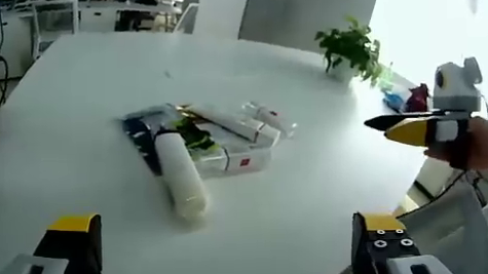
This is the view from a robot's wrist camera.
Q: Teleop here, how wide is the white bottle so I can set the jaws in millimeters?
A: 44 mm
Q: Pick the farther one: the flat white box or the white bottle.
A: the flat white box
